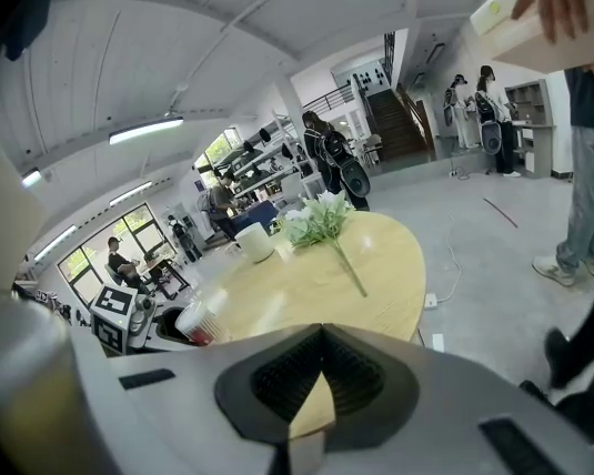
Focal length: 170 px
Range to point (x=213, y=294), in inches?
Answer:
~17.2 in
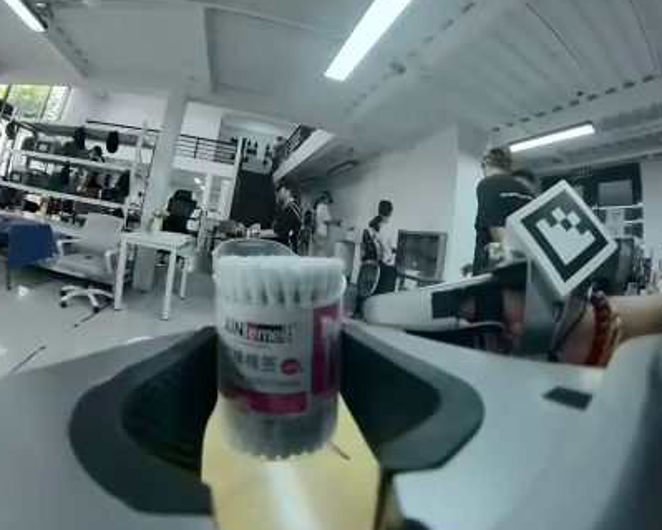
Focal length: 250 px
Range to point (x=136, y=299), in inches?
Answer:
~89.5 in
